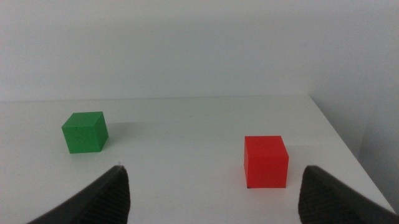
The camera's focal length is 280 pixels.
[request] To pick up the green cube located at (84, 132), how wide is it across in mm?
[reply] 68 millimeters
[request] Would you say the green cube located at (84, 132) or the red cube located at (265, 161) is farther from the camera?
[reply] The green cube
